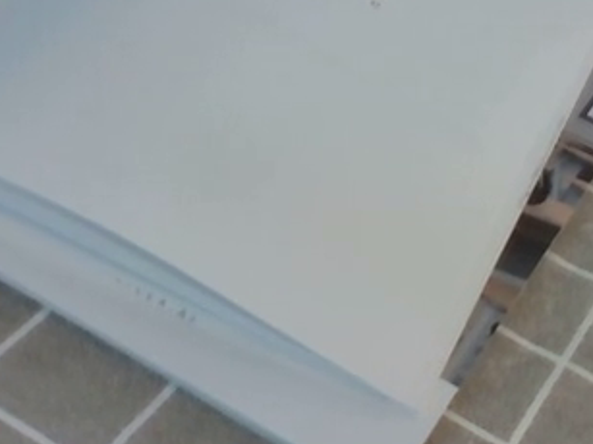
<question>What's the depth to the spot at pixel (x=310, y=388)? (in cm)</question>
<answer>35.0 centimetres</answer>
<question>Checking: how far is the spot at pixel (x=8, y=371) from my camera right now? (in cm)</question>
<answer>35.5 centimetres</answer>
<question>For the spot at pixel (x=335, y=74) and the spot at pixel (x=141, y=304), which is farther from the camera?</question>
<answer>The spot at pixel (x=335, y=74)</answer>
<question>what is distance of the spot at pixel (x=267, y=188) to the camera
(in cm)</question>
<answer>38.9 centimetres</answer>
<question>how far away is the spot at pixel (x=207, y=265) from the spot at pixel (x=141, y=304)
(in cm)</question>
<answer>2.3 centimetres</answer>
